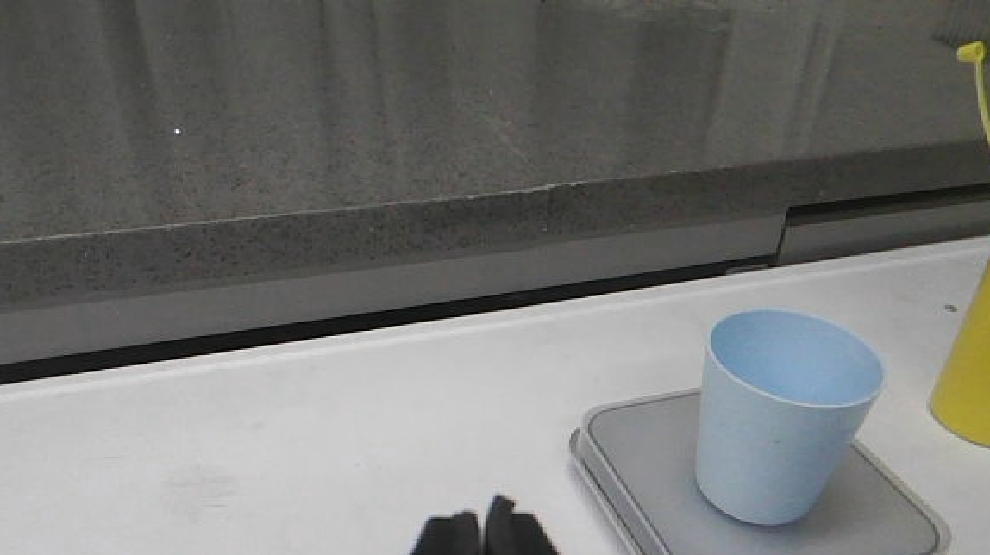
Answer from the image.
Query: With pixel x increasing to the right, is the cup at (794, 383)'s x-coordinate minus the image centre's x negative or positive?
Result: positive
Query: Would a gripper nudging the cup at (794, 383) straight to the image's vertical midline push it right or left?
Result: left
